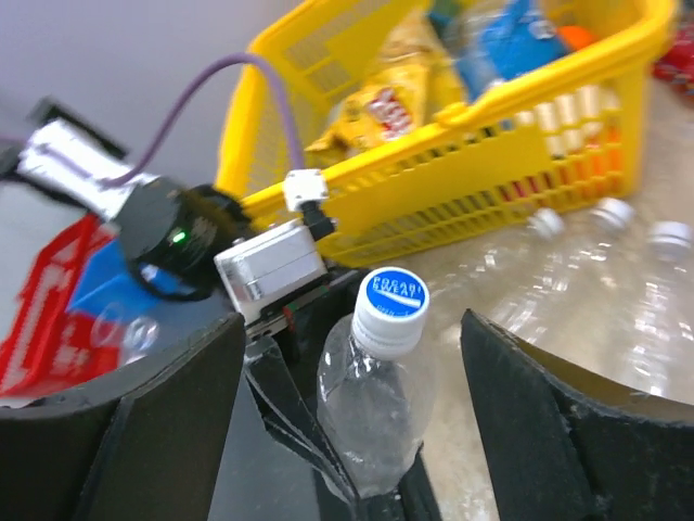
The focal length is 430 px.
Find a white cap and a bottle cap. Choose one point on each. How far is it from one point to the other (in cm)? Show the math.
White cap: at (388, 319), depth ≈ 16.7 cm
Bottle cap: at (615, 212), depth ≈ 41.8 cm
Gap in the image plane ≈ 25.6 cm
Depth gap = 41.8 - 16.7 = 25.1 cm
Total distance = sqrt(gap in the image plane^2 + depth gap^2) = sqrt(25.6^2 + 25.1^2) = 35.9 cm
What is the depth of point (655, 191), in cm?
44.7
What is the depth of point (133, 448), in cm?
7.5
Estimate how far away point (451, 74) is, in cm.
43.1
